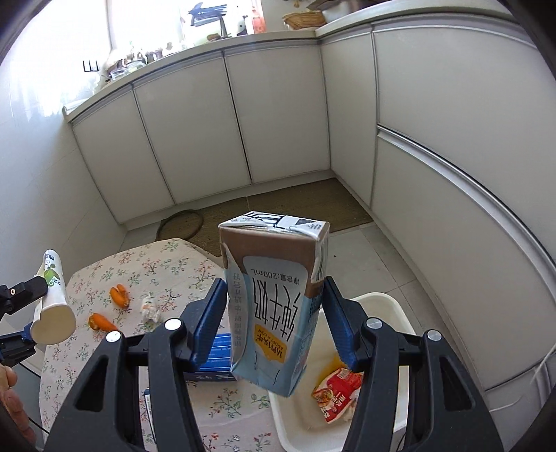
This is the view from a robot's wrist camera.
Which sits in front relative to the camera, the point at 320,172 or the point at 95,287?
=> point at 95,287
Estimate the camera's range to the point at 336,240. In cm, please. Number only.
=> 77.5
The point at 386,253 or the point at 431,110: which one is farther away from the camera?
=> point at 386,253
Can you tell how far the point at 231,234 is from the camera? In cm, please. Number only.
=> 10.1
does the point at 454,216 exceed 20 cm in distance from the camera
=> yes
